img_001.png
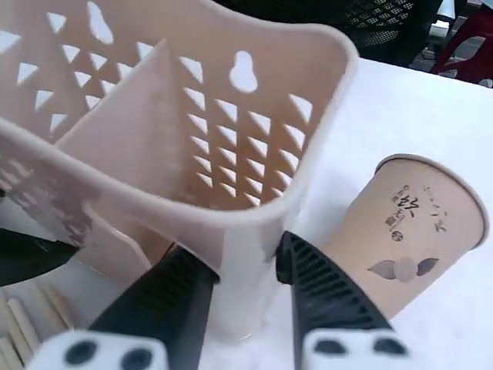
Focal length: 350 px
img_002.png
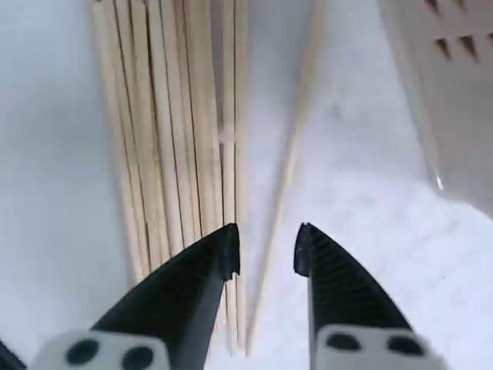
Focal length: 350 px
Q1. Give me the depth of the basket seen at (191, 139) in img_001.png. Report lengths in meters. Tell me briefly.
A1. I'd say 0.206 m.

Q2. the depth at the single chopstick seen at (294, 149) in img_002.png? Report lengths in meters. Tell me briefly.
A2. The camera is 0.172 m from the single chopstick seen at (294, 149) in img_002.png.

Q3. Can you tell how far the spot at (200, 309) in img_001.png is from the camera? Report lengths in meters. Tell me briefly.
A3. Somewhere near 0.101 m.

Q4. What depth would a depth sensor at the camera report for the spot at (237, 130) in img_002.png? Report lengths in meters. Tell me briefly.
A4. Depth: 0.168 m.

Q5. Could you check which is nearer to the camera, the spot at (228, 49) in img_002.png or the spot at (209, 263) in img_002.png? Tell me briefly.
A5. The spot at (209, 263) in img_002.png is the nearer one.

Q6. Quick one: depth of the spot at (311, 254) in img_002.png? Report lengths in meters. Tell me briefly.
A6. 0.114 m, roughly.

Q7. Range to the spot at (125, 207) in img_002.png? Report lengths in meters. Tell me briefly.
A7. About 0.178 m from the camera.

